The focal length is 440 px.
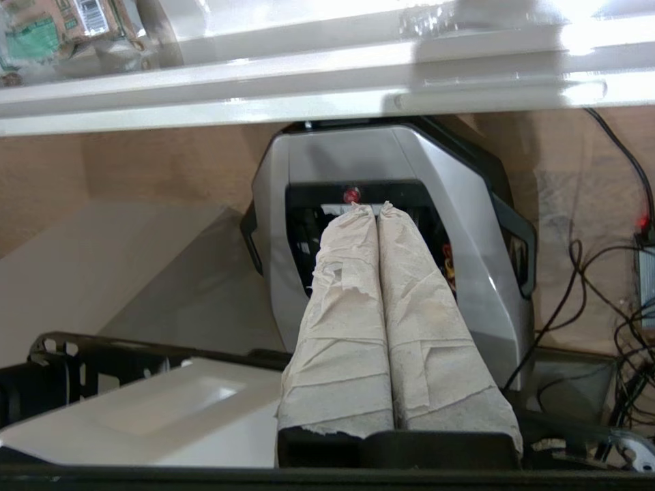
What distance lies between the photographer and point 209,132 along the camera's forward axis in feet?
3.770

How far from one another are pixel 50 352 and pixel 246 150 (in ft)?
2.151

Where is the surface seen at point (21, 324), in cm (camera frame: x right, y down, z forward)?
(-70.3, 18.3, 102.1)

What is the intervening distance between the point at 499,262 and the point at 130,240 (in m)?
0.970

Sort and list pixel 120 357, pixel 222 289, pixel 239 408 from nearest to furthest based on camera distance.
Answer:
pixel 239 408 → pixel 120 357 → pixel 222 289

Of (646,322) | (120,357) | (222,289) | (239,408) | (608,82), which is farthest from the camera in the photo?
(222,289)

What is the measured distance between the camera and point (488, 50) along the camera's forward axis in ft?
0.978

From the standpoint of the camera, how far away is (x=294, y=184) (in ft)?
2.689

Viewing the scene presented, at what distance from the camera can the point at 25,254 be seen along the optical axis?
1.290 meters

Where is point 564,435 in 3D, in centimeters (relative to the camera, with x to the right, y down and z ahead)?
(20.1, 16.1, 36.8)

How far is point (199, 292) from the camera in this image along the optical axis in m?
1.177

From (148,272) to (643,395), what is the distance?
1.244 meters

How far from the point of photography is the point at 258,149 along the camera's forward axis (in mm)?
1125

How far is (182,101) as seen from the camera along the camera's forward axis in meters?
0.370

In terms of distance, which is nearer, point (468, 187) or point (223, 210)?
point (468, 187)

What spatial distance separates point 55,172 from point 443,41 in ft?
5.129

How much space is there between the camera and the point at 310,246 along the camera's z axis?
92.2 cm

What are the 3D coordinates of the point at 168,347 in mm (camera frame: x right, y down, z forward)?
(-219, 141, 610)

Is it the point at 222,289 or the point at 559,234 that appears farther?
the point at 222,289

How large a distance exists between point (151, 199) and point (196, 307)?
1.413 ft

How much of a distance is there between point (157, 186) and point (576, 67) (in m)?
1.277

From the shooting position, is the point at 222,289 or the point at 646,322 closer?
the point at 646,322

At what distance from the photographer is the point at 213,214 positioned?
1.259 metres
